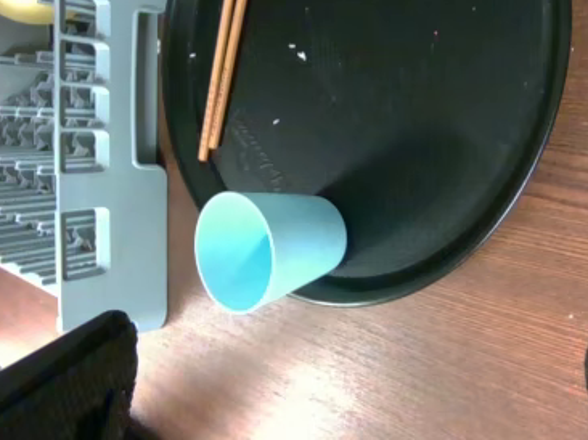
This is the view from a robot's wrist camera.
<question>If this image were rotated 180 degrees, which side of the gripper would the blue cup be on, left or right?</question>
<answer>Right</answer>
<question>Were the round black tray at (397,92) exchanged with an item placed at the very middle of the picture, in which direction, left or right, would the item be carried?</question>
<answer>Right</answer>
